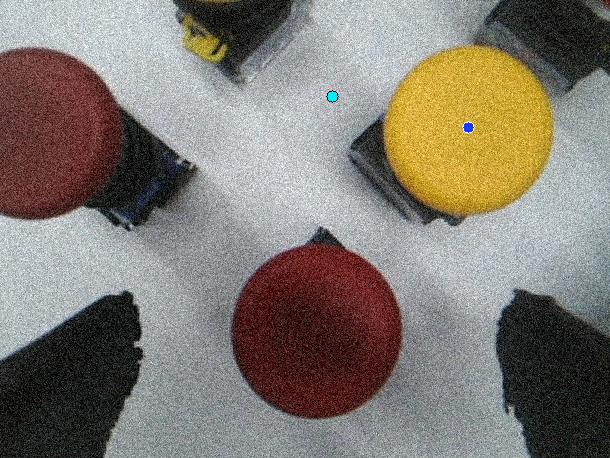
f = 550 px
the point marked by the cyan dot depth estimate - 19.7 cm
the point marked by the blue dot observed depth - 12.2 cm
